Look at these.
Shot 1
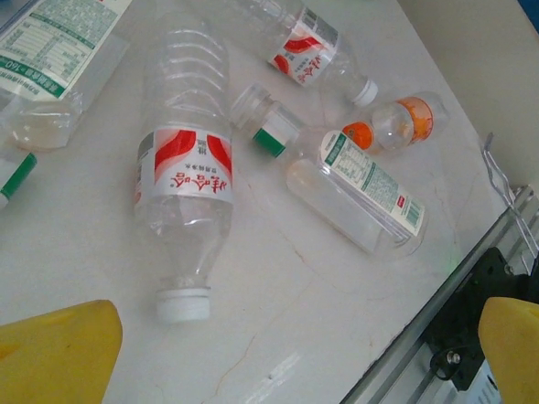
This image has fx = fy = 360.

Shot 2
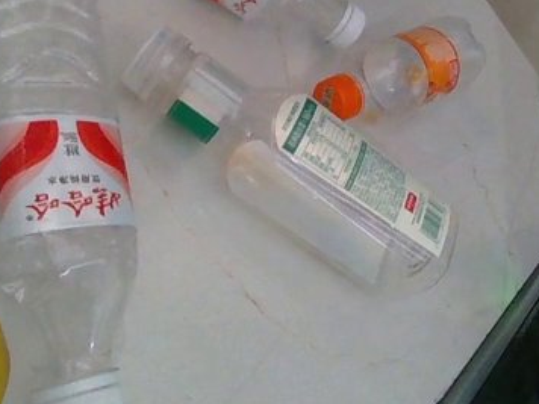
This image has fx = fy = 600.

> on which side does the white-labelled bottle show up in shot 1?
left
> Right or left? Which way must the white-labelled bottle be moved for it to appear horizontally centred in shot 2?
right
